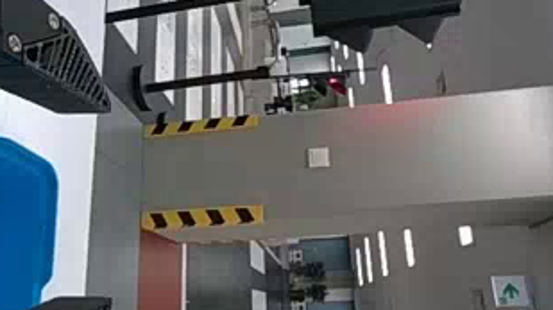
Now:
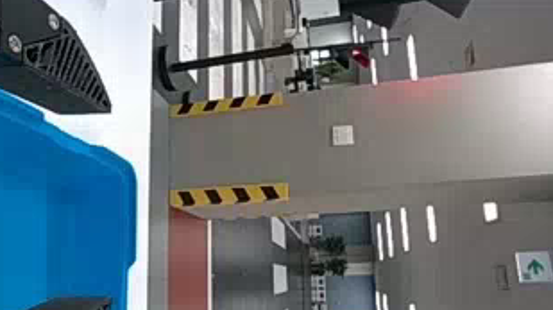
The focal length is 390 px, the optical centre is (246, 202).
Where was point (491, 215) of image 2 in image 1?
[466, 239]
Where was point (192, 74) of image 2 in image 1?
[168, 95]
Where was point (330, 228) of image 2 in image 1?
[310, 253]
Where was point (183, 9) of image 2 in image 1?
[160, 32]
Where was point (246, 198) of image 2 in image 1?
[220, 220]
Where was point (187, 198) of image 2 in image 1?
[159, 220]
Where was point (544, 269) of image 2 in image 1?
[520, 293]
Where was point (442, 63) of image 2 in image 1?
[415, 92]
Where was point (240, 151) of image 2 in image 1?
[215, 172]
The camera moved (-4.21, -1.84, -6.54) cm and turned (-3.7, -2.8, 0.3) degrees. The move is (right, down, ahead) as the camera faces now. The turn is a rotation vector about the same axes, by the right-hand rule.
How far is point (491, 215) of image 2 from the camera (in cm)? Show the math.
In image 1: (466, 239)
Lens distortion: small
Without the rotation = (466, 239) rotated by (3.7, 2.8, -0.3) degrees = (491, 213)
Disparity in y = 213 − 215 = -2 px, too small to triangulate
Depth by eye ≈ 398.9 cm
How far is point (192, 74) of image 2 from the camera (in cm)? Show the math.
In image 1: (168, 95)
Lens distortion: small
Without the rotation = (168, 95) rotated by (3.7, 2.8, -0.3) degrees = (186, 69)
Disparity in x = 186 − 192 = -6 px, too small to triangulate
Depth by eye ≈ 338.1 cm
